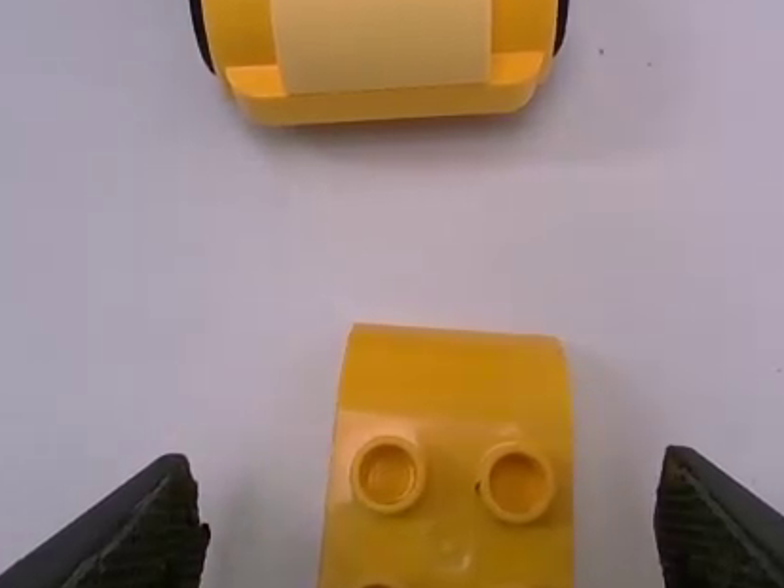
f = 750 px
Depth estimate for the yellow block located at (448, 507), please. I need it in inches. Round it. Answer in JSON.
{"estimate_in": 4}
